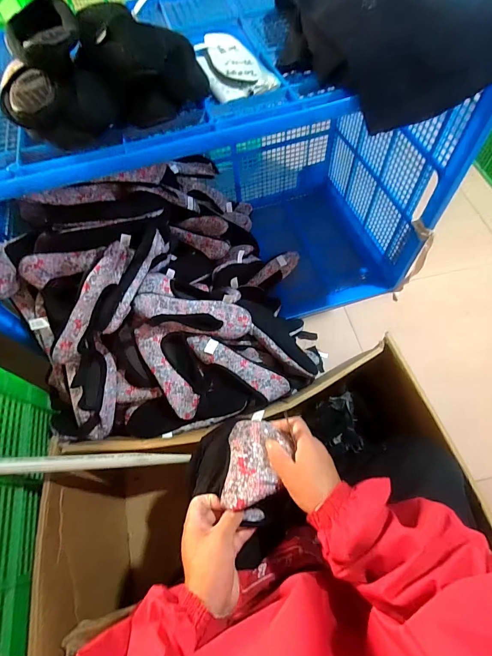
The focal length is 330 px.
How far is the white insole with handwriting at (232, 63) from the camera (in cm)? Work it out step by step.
Edge pixels: (217, 32), (247, 98)
Real size ≈ 12.6 cm
Size in pixels = √((247 - 217)² + (98 - 32)²) = 72 px
Depth = focal length × real size / size in pixels = 330 × 12.6 / 72 = 57.8 cm
